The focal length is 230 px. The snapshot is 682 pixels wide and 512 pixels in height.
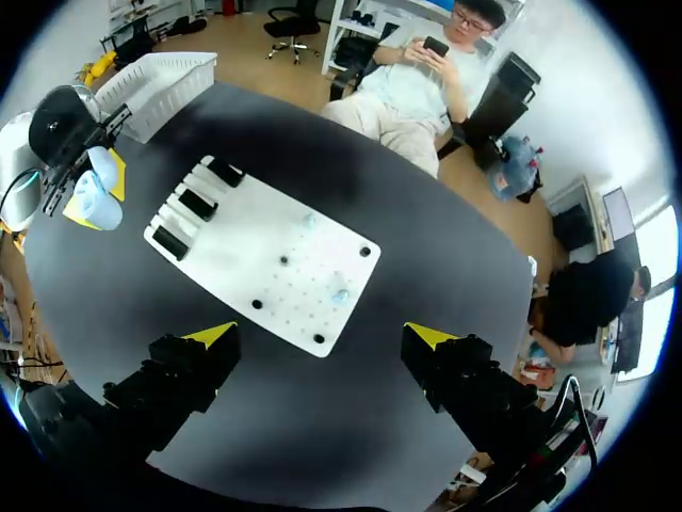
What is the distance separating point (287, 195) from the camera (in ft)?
0.96

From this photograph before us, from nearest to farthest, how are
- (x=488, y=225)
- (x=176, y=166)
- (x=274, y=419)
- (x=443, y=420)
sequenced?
(x=274, y=419)
(x=443, y=420)
(x=176, y=166)
(x=488, y=225)

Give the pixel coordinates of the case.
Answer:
[96, 189]

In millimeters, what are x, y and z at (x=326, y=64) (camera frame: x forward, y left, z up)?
(1464, 18, 1585)

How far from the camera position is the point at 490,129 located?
1373 mm

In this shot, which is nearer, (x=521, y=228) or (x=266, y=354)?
(x=266, y=354)

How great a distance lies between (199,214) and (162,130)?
25.5cm

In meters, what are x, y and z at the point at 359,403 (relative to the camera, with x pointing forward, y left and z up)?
(0.234, -0.039, -0.195)

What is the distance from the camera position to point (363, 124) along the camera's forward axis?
0.67 metres

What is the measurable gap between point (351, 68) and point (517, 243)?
1.74 meters

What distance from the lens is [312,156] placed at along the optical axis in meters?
0.33

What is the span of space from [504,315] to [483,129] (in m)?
1.92

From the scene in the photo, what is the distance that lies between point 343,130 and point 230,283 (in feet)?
1.01

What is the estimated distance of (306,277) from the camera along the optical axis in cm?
26.5

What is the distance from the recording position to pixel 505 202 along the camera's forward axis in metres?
1.47

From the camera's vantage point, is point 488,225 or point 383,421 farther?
point 488,225

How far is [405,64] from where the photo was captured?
66.4 centimetres

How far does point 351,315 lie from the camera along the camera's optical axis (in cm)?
26.6
